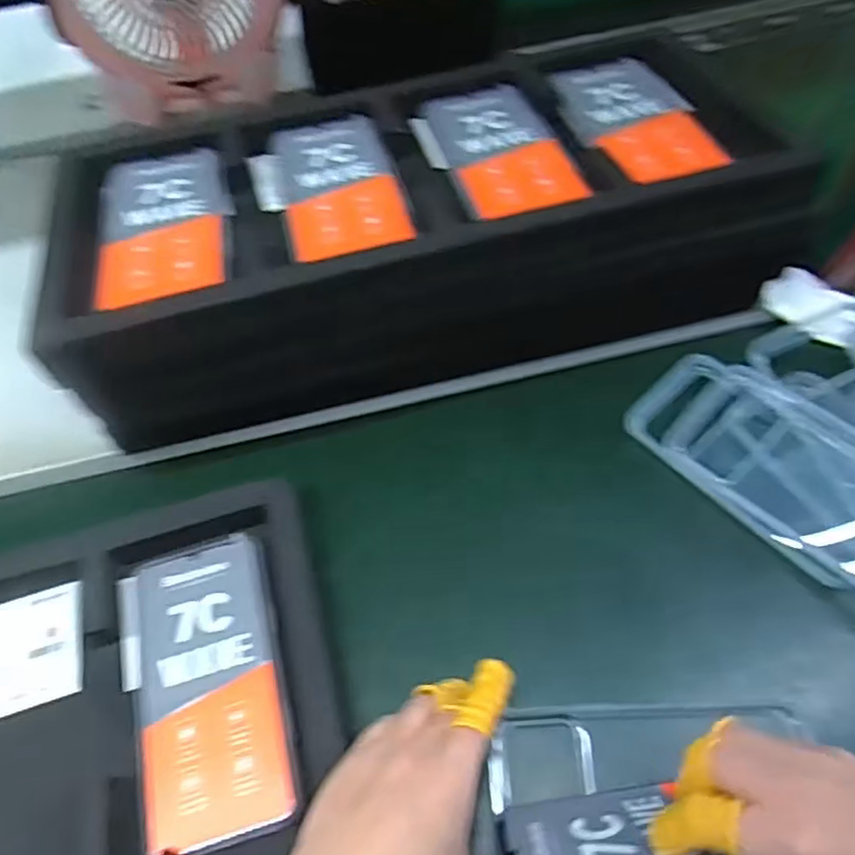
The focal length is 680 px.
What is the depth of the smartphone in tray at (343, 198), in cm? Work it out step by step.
Endpoints: (329, 121), (359, 252)
Actual span: about 9.2 cm
Span in pixels = sqrt((359 - 329)^2 + (252 - 121)^2) = 134 px
Depth = focal length * actual span / span in pixels = 680 * 9.2 / 134 = 46.7 cm
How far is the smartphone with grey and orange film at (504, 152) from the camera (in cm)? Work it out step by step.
Endpoints: (422, 105), (592, 195)
Actual span: about 13.4 cm
Span in pixels = sqrt((592 - 422)^2 + (195 - 105)^2) = 192 px
Depth = focal length * actual span / span in pixels = 680 * 13.4 / 192 = 47.5 cm
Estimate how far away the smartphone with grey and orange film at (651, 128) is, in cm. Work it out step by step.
Endpoints: (550, 77), (731, 162)
Actual span: about 13.9 cm
Span in pixels = sqrt((731 - 550)^2 + (162 - 77)^2) = 200 px
Depth = focal length * actual span / span in pixels = 680 * 13.9 / 200 = 47.3 cm
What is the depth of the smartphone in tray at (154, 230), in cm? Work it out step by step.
Endpoints: (162, 157), (162, 298)
Actual span: about 9.3 cm
Span in pixels = 298 - 157 = 141 px
Depth = focal length * actual span / span in pixels = 680 * 9.3 / 141 = 44.9 cm
